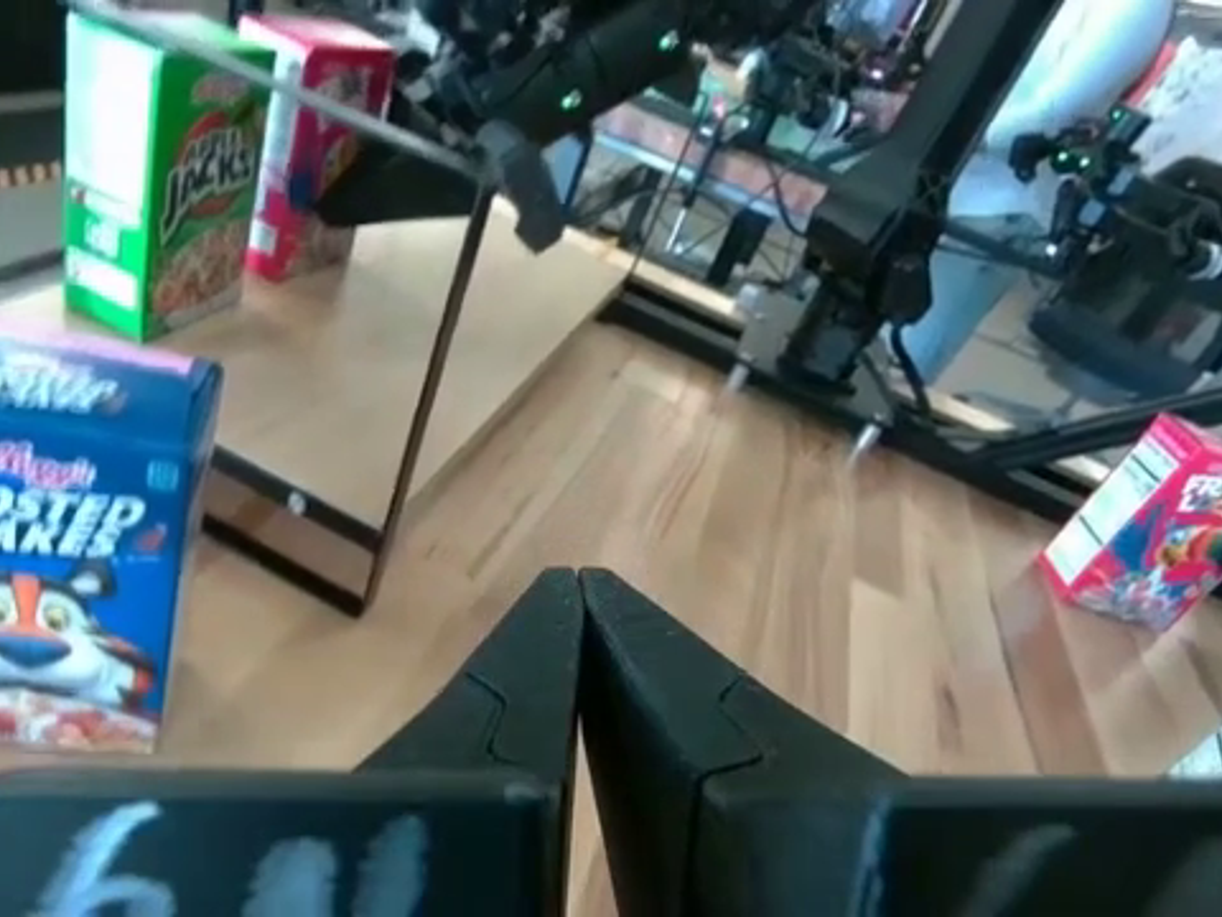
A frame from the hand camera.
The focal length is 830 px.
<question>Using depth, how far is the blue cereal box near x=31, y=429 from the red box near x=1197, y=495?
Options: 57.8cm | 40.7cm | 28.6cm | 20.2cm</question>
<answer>57.8cm</answer>
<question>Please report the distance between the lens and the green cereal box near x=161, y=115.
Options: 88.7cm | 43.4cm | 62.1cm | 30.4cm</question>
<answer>30.4cm</answer>
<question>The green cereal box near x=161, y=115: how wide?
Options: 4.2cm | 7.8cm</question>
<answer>7.8cm</answer>
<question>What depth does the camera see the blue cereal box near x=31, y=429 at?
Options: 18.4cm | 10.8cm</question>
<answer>18.4cm</answer>
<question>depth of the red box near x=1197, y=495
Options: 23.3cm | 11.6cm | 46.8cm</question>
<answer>46.8cm</answer>
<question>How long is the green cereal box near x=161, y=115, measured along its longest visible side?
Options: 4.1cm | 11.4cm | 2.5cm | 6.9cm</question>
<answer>11.4cm</answer>
